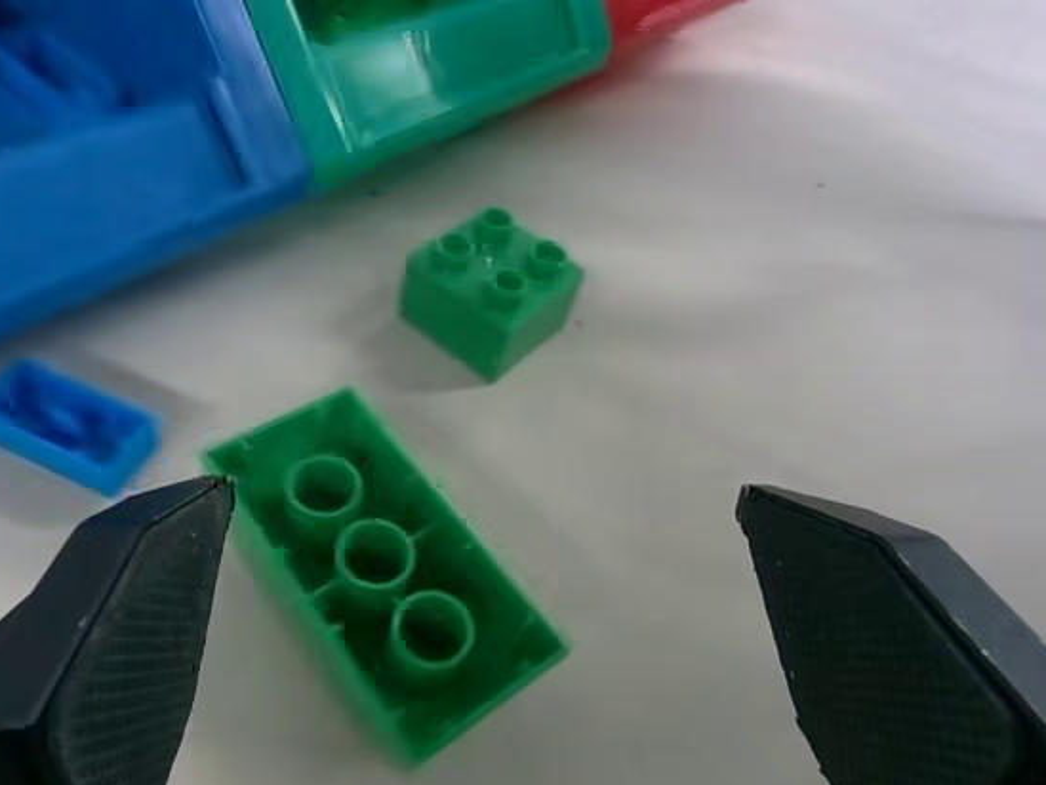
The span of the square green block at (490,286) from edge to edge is 3.8 cm.
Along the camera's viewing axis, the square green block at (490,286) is 17.6 cm out.
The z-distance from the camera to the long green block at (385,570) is 13.6 cm.
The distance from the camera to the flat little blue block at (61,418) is 15.3 cm.
